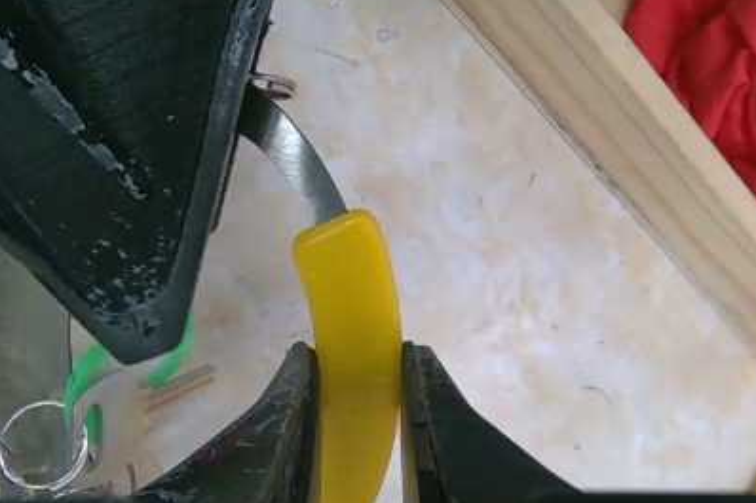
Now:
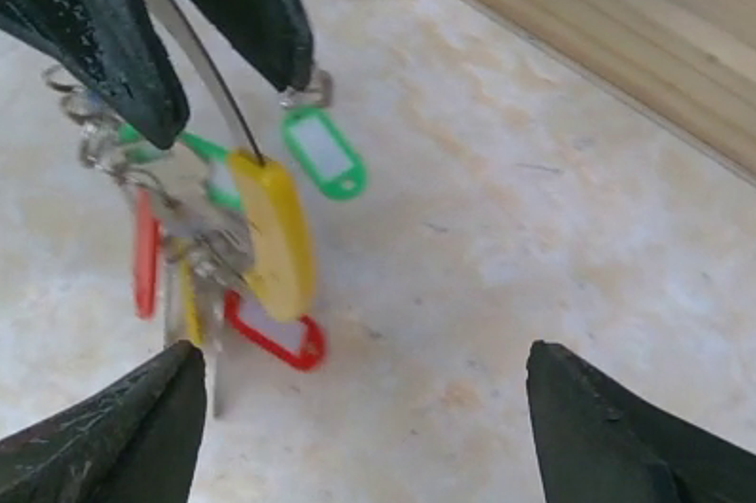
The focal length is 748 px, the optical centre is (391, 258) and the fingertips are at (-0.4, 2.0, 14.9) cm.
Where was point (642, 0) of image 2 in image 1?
out of view
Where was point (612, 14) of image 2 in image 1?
out of view
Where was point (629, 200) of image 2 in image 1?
[422, 107]
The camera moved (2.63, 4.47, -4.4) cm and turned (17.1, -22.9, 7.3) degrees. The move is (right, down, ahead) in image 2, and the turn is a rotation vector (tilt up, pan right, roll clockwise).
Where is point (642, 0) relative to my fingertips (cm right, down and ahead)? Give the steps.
Match in image 1: out of view, so can't triangulate
Depth ≈ 30.4 cm
Right of the camera ≈ 10.3 cm
Down from the camera ≈ -10.6 cm
Offset = (right, down, depth) − fingertips = (10.3, -10.6, 30.4) − (-0.4, 2.0, 14.9) = (10.7, -12.6, 15.5) cm
Between the fingers? no
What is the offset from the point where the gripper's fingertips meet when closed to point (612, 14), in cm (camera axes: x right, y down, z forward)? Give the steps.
Match in image 1: out of view, so can't triangulate
Depth ≈ 31.1 cm
Right of the camera ≈ 9.3 cm
Down from the camera ≈ -10.3 cm
Offset = (right, down, depth) − fingertips = (9.3, -10.3, 31.1) − (-0.4, 2.0, 14.9) = (9.7, -12.3, 16.2) cm
Between the fingers? no
